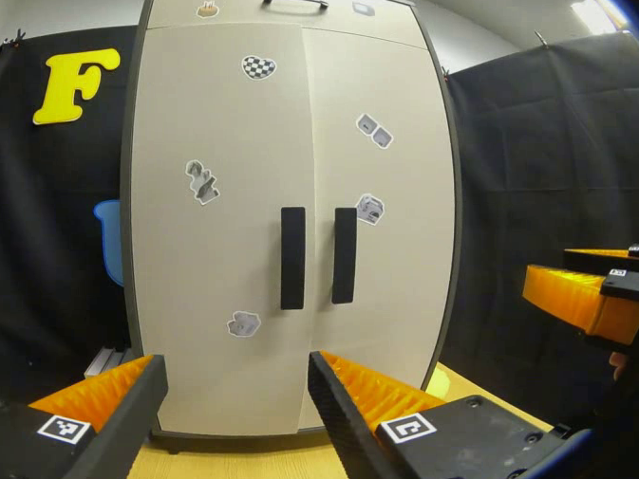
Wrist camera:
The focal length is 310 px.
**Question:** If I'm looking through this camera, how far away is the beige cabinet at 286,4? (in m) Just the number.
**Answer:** 0.373

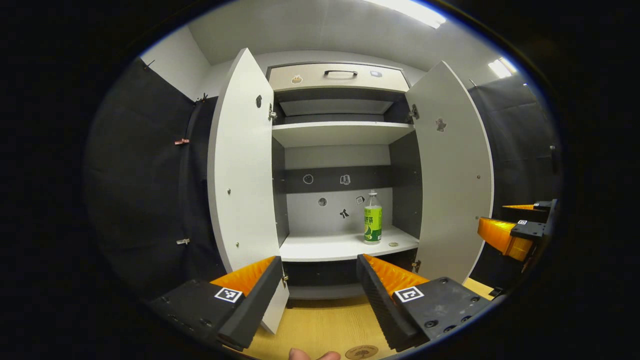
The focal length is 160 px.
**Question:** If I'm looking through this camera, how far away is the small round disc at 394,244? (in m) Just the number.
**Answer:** 0.469

